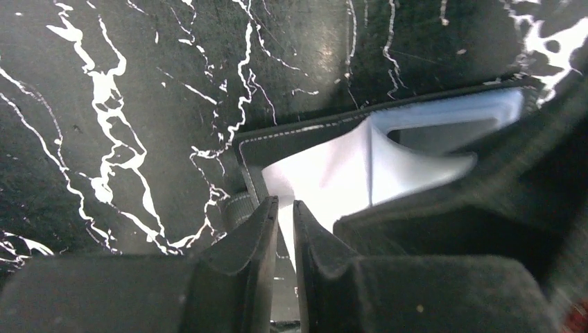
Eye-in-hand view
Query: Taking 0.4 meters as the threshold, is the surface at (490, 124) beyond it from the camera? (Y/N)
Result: N
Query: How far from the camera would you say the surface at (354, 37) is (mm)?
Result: 136 millimeters
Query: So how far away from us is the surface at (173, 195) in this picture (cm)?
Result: 19.2 centimeters
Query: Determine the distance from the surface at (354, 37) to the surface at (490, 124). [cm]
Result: 8.1 centimeters
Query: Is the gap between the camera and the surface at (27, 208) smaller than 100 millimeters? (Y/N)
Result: N
